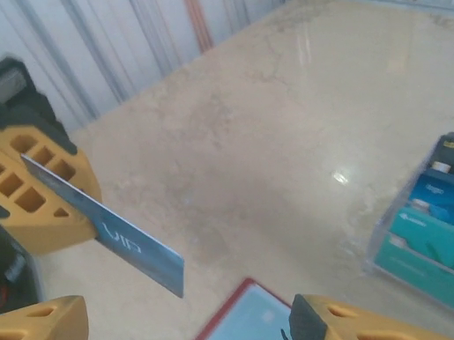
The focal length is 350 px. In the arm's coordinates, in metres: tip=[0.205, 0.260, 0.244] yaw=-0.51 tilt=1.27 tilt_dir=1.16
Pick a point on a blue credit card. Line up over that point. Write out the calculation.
Blue credit card: at (146, 254)
Where the gripper would land: below the picture
Error right in the picture ~ -0.029 m
Error up in the picture ~ 0.041 m
Picture right, in the arm's axes = (cos(yaw), sin(yaw)) = (cos(-0.51), sin(-0.51)) = (0.873, -0.488)
Picture up, in the arm's axes = (-sin(yaw), cos(yaw)) = (0.488, 0.873)
Move = error right * picture right + error up * picture up = -0.029 * (0.873, -0.488) + 0.041 * (0.488, 0.873) = (-0.005, 0.050) m
New position = tip + move = (0.205, 0.260) + (-0.005, 0.050) = (0.200, 0.310) m
Distance to move = sqrt((-0.005)**2 + 0.050**2) = 0.050 m
Already lined up (within 0.02 m)? 0.050 >= 0.02, so no
